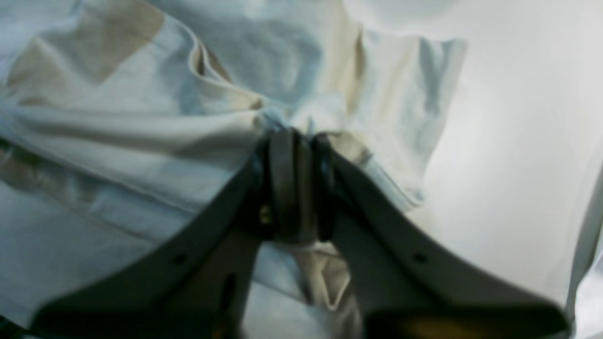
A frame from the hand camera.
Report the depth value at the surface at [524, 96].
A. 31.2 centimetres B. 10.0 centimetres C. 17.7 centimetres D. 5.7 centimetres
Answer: C. 17.7 centimetres
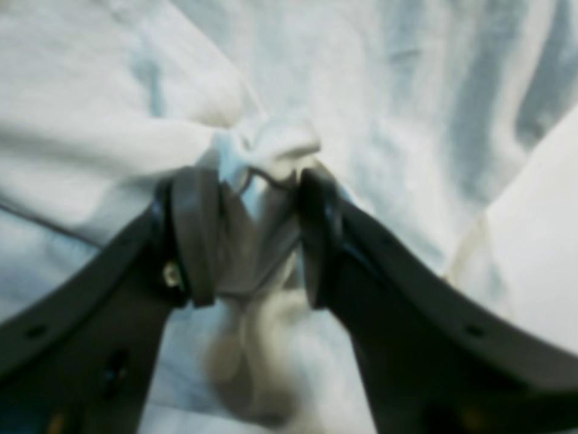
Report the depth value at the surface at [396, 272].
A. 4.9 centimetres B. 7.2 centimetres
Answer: B. 7.2 centimetres
